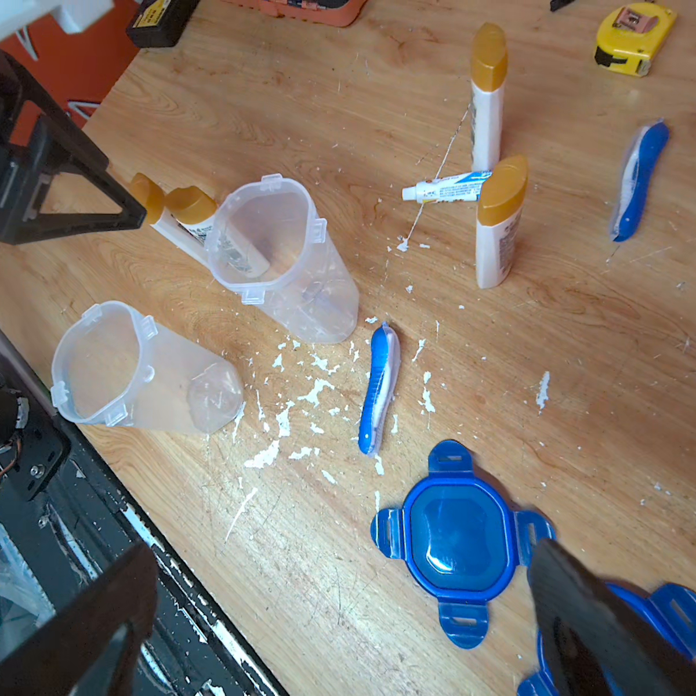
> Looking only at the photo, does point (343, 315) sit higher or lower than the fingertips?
In the photo, point (343, 315) appears higher than the fingertips.
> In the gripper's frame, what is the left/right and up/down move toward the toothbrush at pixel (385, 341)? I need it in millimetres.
It's 33 millimetres to the right and 68 millimetres down.
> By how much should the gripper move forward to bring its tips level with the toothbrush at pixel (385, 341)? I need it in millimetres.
The toothbrush at pixel (385, 341) is 245 millimetres ahead.
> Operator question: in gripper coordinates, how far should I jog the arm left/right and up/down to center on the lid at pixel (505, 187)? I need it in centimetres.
The alignment correction needed for the lid at pixel (505, 187) in the end effector's frame is 9.6 centimetres to the right and 5.9 centimetres up.
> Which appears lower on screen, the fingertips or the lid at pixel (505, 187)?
The fingertips are lower in the photo.
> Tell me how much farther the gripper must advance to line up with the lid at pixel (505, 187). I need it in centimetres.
Looks like 19.1 centimetres.
